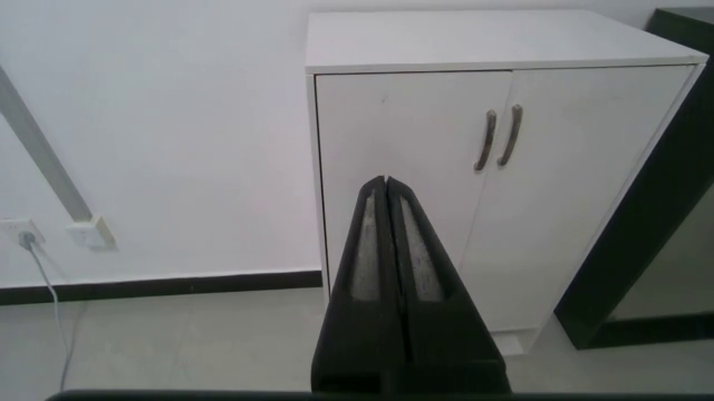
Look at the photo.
1. How far back from the lens is the point at x=233, y=222? Answer in inches.
36.1 inches
2. From where this photo was taken, how far away is the point at x=553, y=81? Answer in inches.
18.1 inches
3. nearer the camera? the point at x=580, y=128 or the point at x=290, y=119
the point at x=580, y=128
4. Which sits closer to the camera, the point at x=73, y=103 or the point at x=624, y=382, in this frame?
the point at x=73, y=103
